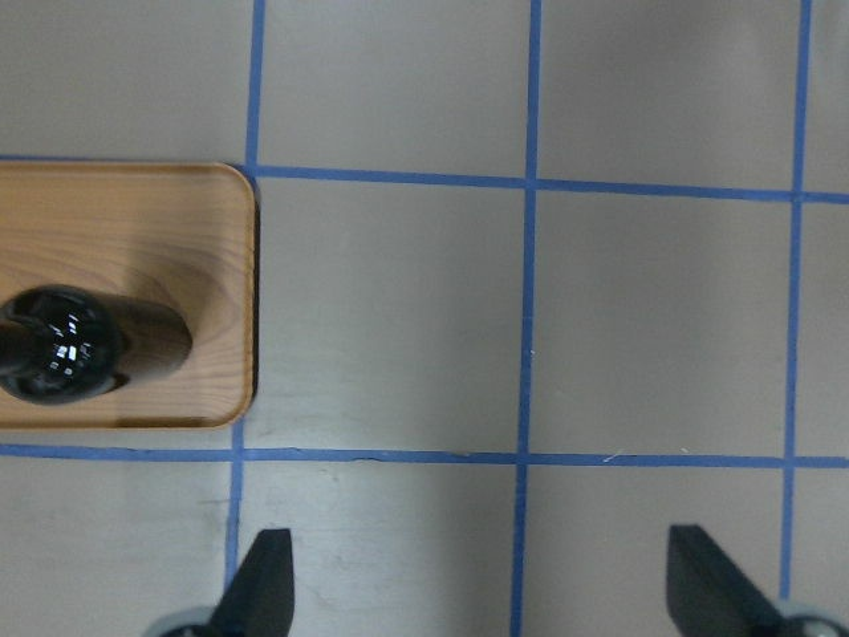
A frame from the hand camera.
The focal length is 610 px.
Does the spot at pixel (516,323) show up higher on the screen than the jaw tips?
yes
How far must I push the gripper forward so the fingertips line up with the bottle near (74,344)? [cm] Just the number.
20.5
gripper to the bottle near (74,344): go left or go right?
left
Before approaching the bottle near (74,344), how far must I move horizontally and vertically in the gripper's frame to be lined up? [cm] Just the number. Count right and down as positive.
(-22.1, -2.2)
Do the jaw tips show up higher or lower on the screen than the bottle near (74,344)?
lower
